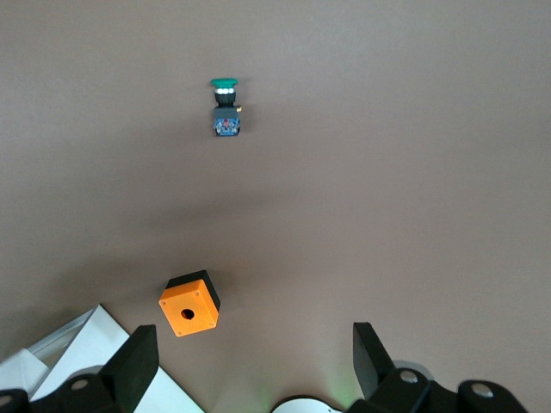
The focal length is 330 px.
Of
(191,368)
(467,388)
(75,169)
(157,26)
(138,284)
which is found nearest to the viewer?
(467,388)

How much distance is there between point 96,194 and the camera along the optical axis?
1.766 ft

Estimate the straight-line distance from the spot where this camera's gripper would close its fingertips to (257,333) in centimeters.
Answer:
51.6

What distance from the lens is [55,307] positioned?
0.614 meters

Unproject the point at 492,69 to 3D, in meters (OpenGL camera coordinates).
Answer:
(0.310, 0.201, -0.477)

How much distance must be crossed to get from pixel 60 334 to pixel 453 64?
2.585 feet

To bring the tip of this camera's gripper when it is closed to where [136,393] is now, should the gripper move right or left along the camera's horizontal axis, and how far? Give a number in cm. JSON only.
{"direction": "left", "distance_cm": 4.2}

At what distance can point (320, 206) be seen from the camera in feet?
1.810

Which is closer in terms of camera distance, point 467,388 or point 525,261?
point 467,388

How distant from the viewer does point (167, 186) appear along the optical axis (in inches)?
21.07

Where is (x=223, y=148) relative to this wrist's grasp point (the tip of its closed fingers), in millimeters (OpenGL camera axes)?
(-73, 152, -351)

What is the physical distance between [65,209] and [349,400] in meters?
0.679

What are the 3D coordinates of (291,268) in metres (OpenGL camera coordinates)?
(0.024, -0.107, -0.594)

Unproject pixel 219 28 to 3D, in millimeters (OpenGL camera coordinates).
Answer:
(-79, 246, -455)

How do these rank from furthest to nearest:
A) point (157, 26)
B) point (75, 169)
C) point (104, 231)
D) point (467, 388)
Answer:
point (104, 231)
point (75, 169)
point (157, 26)
point (467, 388)

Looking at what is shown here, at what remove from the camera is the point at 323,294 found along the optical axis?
614 mm

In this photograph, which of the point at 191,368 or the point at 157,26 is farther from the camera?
the point at 191,368

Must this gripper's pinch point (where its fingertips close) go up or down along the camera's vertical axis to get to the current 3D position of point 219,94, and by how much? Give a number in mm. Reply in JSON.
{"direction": "up", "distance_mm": 218}

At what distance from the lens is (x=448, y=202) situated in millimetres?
551

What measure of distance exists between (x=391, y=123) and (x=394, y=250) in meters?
0.221

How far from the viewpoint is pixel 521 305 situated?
63.0 centimetres

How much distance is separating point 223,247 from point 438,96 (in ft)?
1.362

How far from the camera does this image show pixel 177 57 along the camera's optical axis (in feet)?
1.532

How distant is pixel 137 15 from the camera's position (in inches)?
17.60

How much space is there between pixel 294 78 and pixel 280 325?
0.444 m

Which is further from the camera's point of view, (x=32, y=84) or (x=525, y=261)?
(x=525, y=261)

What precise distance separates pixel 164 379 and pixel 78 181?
16.56 inches
